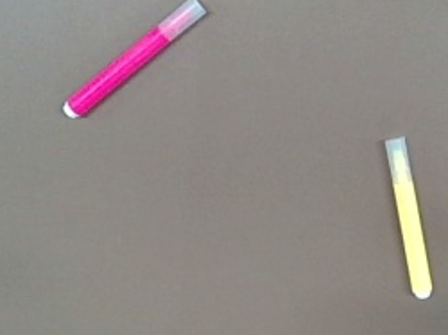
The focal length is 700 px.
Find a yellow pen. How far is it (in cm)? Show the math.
Pixel: (396, 146)
Edge pixels: (395, 138), (423, 298)
Apparent span = √((423 − 395)² + (298 − 138)²) = 162 px
Real span ≈ 13.4 cm
Depth = focal length × real span / apparent span = 700 × 13.4 / 162 = 57.9 cm
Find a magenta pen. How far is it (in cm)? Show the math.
Pixel: (122, 67)
Edge pixels: (66, 115), (199, 3)
Apparent span = √((199 − 66)² + (115 − 3)²) = 174 px
Real span ≈ 13.3 cm
Depth = focal length × real span / apparent span = 700 × 13.3 / 174 = 53.5 cm
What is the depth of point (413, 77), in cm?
53.6
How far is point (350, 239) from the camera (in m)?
0.56
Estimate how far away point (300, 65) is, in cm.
53.5
